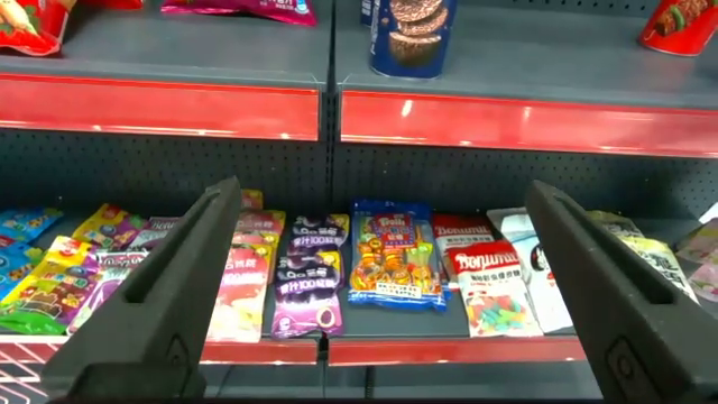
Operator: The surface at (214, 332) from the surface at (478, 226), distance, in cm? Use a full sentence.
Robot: Taking depth into account, the surface at (214, 332) and the surface at (478, 226) are 52.5 cm apart.
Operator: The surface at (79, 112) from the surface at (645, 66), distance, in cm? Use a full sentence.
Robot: Taking depth into account, the surface at (79, 112) and the surface at (645, 66) are 52.4 cm apart.
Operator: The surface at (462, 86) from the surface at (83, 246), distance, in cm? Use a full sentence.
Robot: Taking depth into account, the surface at (462, 86) and the surface at (83, 246) are 70.2 cm apart.
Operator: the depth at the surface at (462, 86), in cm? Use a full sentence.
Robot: The distance between the lens and the surface at (462, 86) is 28.9 cm.
